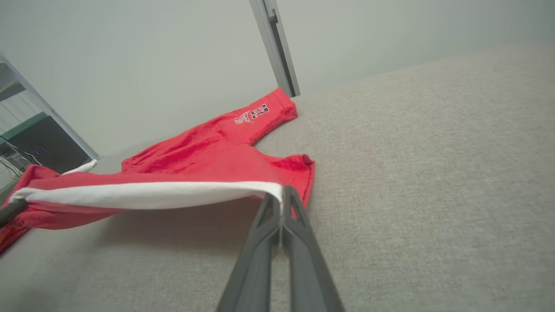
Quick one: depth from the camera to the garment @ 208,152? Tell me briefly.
The garment @ 208,152 appears at a camera distance of 320mm.
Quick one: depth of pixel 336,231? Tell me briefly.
Pixel 336,231 appears at a camera distance of 168mm.
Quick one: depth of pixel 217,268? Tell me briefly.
Pixel 217,268 appears at a camera distance of 181mm.
